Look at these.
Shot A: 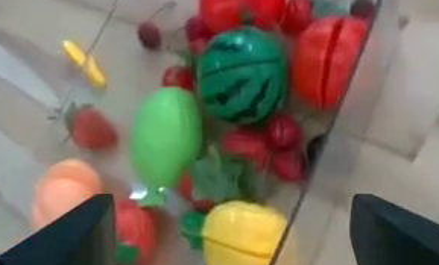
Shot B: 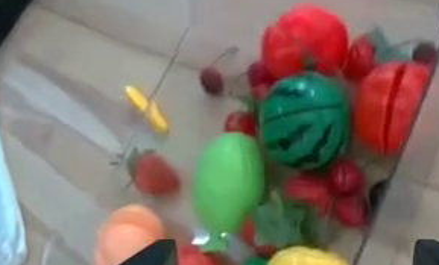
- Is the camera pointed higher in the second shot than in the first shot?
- yes
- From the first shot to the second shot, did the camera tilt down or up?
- up
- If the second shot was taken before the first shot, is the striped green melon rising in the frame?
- yes
